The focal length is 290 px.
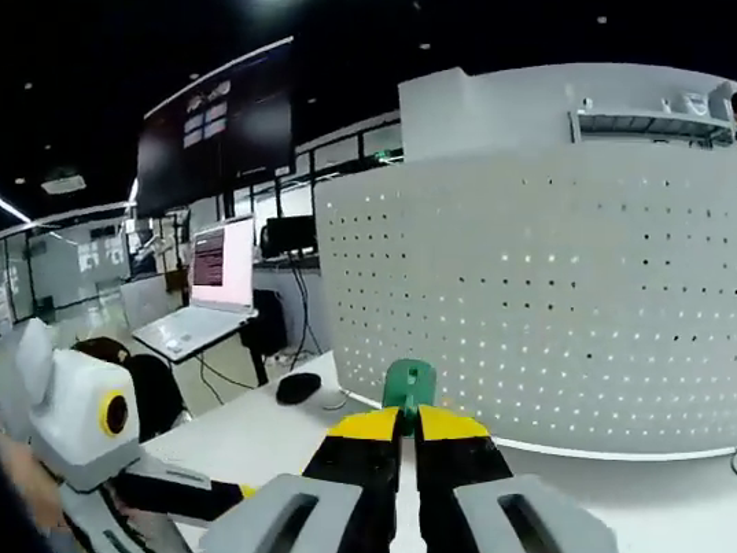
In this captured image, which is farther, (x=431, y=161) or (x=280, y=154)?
(x=280, y=154)

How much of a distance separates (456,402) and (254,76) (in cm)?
77.1

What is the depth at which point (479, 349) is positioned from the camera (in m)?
0.321

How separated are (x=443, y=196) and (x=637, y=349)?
0.917ft

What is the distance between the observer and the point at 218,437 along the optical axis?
0.386 meters

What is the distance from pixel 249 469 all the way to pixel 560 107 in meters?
3.013

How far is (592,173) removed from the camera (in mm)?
201

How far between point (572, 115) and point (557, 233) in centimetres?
207.4

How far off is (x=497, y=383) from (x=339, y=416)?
0.877 feet

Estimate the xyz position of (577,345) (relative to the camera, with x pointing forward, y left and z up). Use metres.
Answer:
(0.242, -0.217, -0.075)

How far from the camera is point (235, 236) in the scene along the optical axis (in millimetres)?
705

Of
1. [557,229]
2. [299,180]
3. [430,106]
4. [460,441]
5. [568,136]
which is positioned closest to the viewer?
[460,441]

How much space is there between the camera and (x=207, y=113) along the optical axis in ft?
1.865

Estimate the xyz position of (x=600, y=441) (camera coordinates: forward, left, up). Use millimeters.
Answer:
(228, -277, -210)

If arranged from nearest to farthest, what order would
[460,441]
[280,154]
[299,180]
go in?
[460,441]
[280,154]
[299,180]

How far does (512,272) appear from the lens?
279 millimetres

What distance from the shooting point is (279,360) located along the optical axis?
2327 mm

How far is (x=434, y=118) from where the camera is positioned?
256.1 cm

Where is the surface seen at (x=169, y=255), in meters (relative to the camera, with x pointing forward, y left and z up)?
(3.733, 3.118, 0.296)

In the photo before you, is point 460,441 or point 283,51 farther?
point 283,51

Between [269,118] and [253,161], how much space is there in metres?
0.100

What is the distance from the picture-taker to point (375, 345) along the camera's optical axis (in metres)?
0.432

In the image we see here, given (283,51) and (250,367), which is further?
(250,367)
